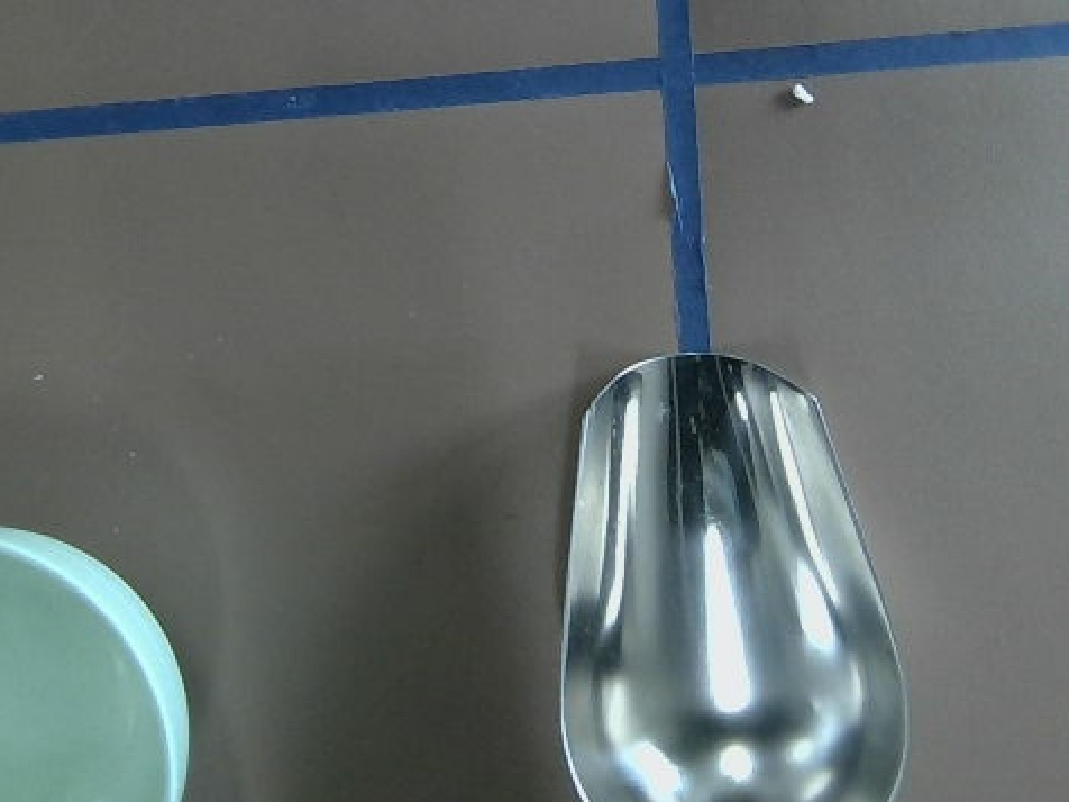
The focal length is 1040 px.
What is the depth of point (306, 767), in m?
0.339
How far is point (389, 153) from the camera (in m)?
0.333
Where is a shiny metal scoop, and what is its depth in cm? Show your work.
Pixel: (728, 663)
Opposite edges: (569, 581), (874, 581)
Size in the image = 874 − 569 = 305 px
Physical size ≈ 9.0 cm
Depth = focal length × physical size / size in the image = 1040 × 9.0 / 305 = 30.7 cm
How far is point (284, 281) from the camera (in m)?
0.336
